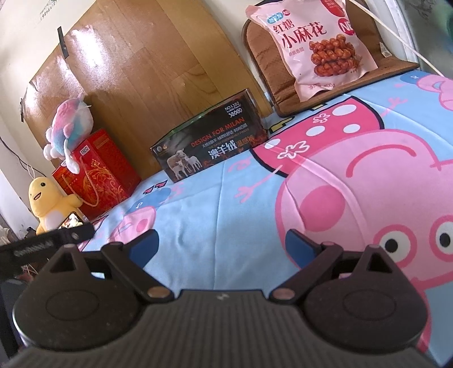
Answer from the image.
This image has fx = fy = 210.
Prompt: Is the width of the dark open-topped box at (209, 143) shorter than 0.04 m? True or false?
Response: false

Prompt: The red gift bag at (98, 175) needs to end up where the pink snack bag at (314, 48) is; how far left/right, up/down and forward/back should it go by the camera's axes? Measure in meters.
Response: right by 0.492 m / up by 0.236 m / back by 0.169 m

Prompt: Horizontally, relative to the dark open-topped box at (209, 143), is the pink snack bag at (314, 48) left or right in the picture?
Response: right

